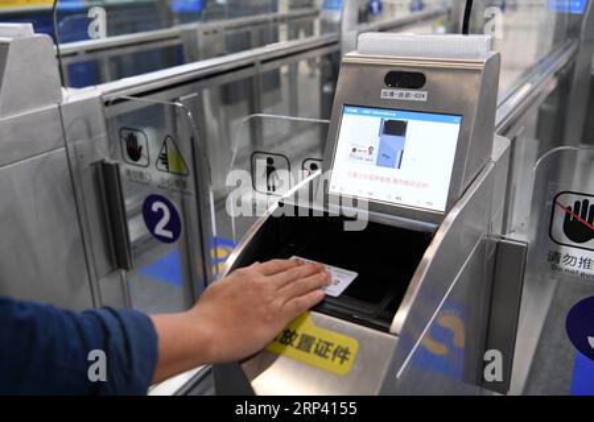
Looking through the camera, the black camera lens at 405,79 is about 105.4 centimetres away.
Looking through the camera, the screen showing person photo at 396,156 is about 105.9 centimetres away.
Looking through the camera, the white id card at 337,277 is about 104.2 centimetres away.
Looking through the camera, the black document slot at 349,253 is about 110.9 centimetres away.
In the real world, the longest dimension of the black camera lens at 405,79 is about 4.9 centimetres.
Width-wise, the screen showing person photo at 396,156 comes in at 14.2 centimetres.
